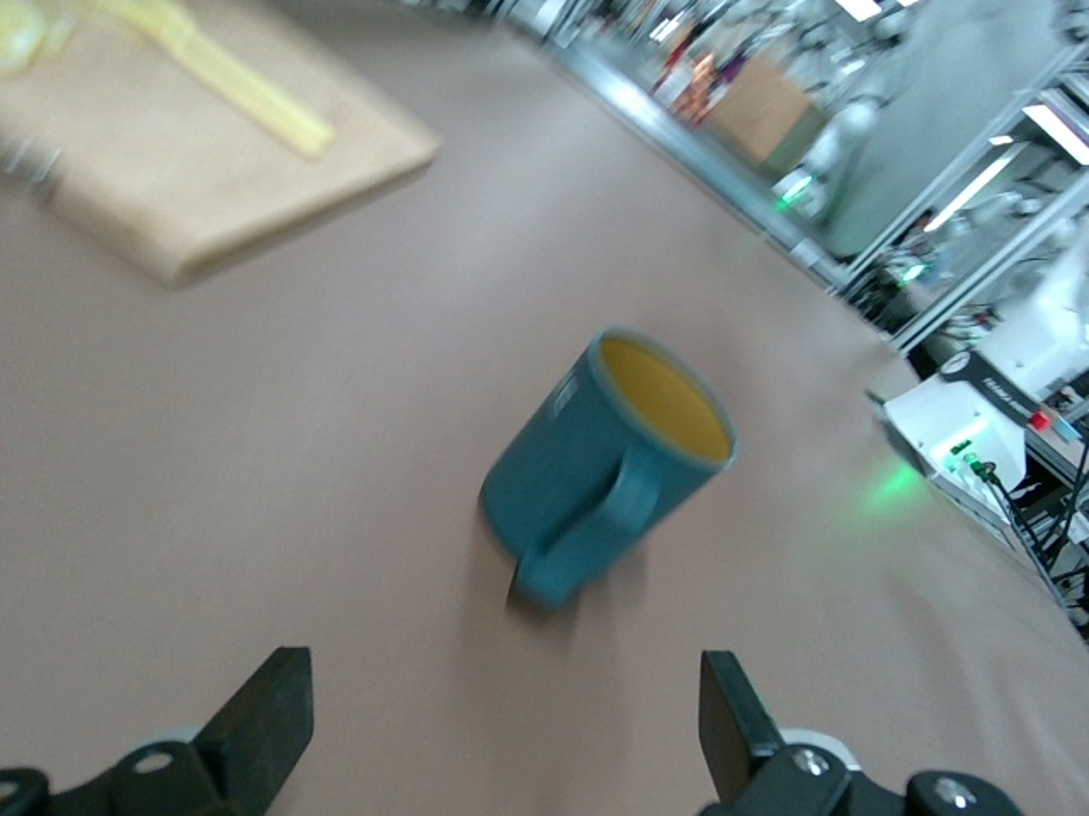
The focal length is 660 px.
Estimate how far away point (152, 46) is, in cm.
39.1
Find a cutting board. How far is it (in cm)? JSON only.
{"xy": [179, 182], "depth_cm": 31.9}
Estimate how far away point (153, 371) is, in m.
0.26
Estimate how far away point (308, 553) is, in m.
0.24
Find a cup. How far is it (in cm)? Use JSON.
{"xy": [630, 434], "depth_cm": 25.1}
